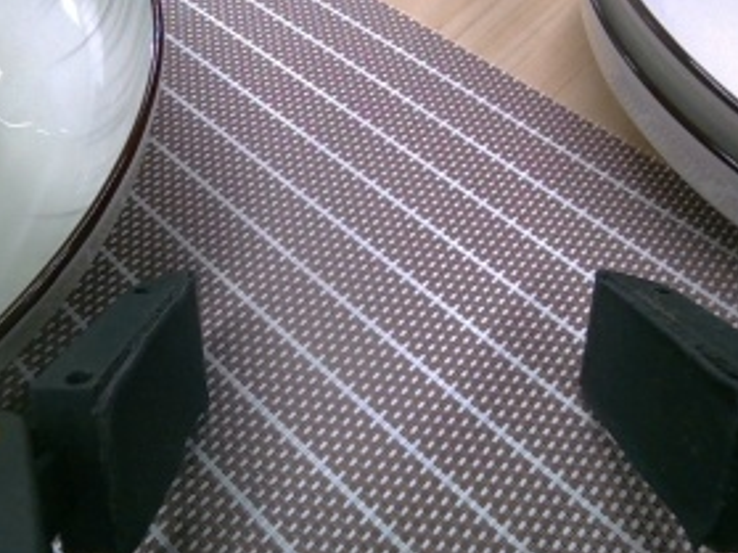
<question>distance camera point column 686, row 265</question>
<answer>12.2 cm</answer>
<question>So how far is point column 244, row 482 from point column 25, row 321?</question>
<answer>4.4 cm</answer>
<question>I want to know how far point column 371, row 91 is from the camera.</question>
<answer>14.3 cm</answer>
